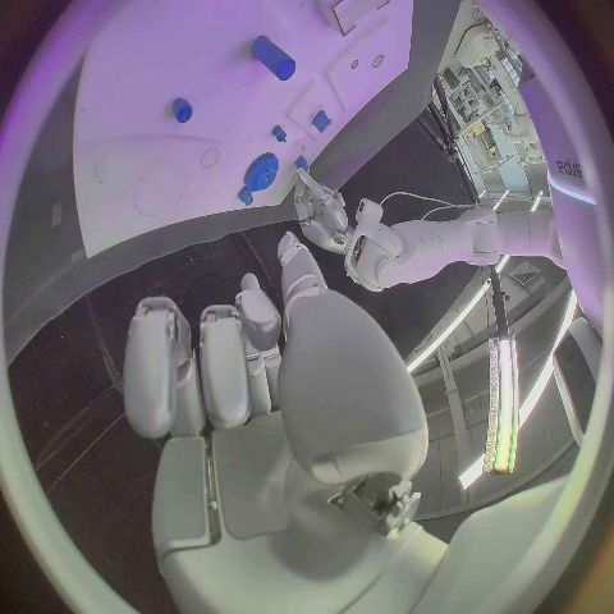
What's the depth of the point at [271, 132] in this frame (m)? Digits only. 0.188
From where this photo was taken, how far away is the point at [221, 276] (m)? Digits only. 0.789
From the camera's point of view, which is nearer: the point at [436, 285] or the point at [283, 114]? point at [283, 114]
